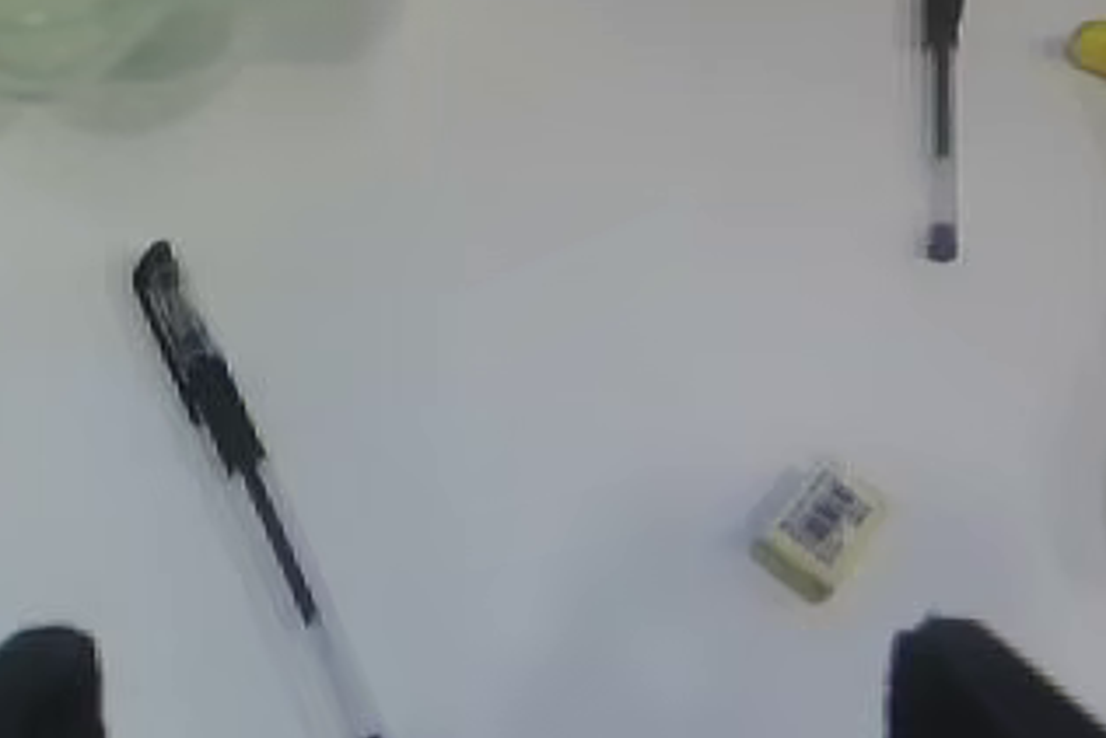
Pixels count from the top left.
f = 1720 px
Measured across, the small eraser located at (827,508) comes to 2.3 cm.
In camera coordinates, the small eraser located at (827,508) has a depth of 43.9 cm.
